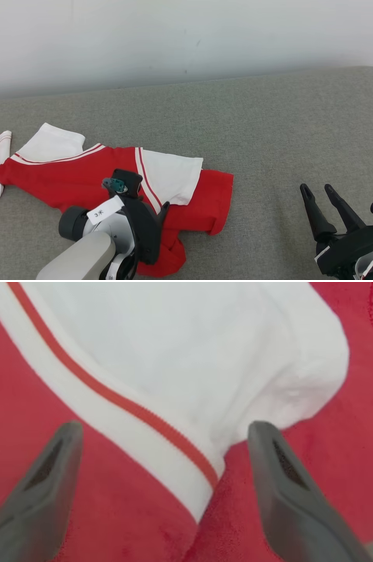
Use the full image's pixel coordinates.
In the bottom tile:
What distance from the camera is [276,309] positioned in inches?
5.96

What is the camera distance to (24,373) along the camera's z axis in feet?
0.422

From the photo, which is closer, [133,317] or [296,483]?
[296,483]

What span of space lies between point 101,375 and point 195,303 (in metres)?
0.044

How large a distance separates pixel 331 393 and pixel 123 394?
7.1 cm

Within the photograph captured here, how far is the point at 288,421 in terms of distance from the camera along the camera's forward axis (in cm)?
14.2

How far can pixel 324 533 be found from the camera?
0.241 feet

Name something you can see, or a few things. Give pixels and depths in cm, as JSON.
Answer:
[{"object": "white sleeve", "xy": [162, 300], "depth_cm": 14.7}]

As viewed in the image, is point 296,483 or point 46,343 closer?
point 296,483

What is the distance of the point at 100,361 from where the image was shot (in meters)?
0.136

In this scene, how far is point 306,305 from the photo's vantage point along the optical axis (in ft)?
0.502

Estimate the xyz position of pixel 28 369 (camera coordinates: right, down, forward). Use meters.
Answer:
(-0.051, -0.017, 0.129)

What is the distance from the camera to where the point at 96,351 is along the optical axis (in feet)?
0.449

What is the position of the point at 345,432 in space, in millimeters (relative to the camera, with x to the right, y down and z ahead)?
(53, 3, 141)

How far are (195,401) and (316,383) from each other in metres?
0.042

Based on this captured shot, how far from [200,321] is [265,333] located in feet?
0.075

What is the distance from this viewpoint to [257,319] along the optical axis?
147 mm
